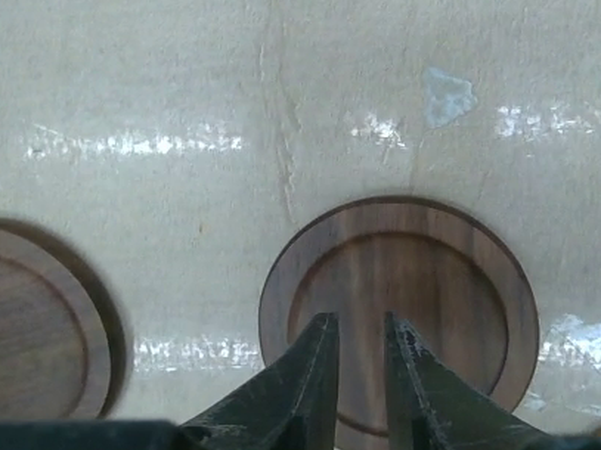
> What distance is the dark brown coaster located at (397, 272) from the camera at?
It's about 181 millimeters away.
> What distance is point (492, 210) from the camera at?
It's about 175 millimeters away.
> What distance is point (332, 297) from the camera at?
It's about 187 millimeters away.
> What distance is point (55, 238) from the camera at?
It's about 209 millimeters away.
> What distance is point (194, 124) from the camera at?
It's about 192 millimeters away.
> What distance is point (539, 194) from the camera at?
It's about 171 millimeters away.
